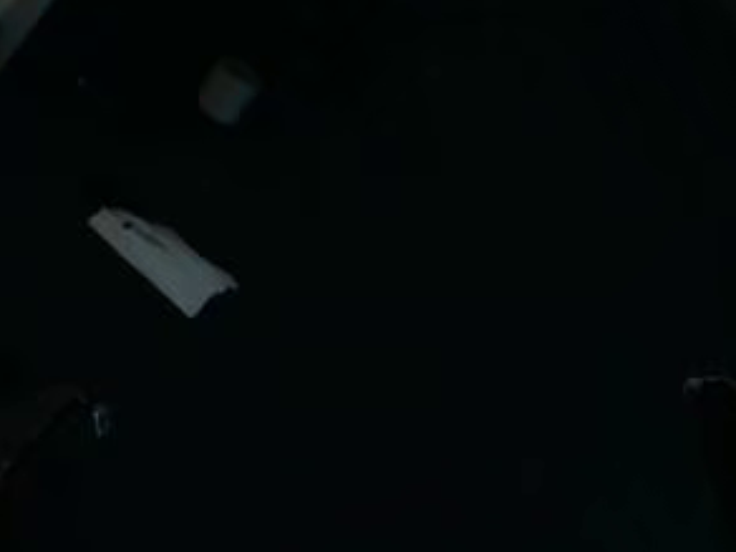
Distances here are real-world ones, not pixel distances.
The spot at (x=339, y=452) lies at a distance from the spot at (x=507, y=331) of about 11.1 centimeters.
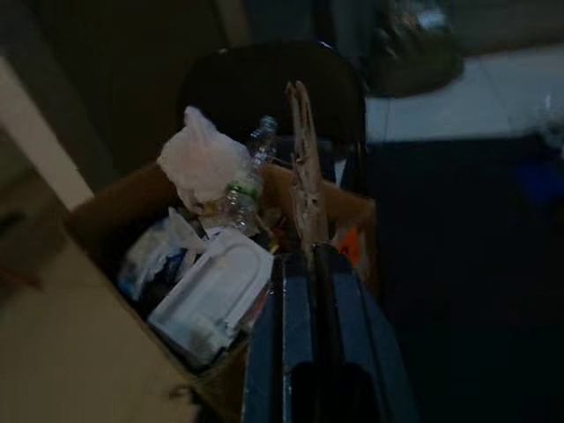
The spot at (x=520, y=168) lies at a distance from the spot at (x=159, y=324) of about 86.7 centimeters.
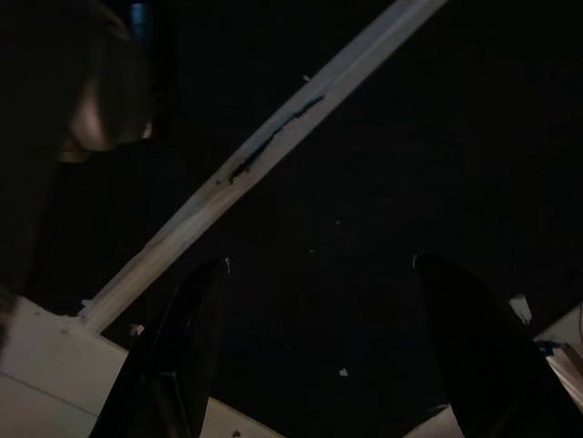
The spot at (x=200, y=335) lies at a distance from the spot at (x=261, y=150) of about 42.8 centimeters.
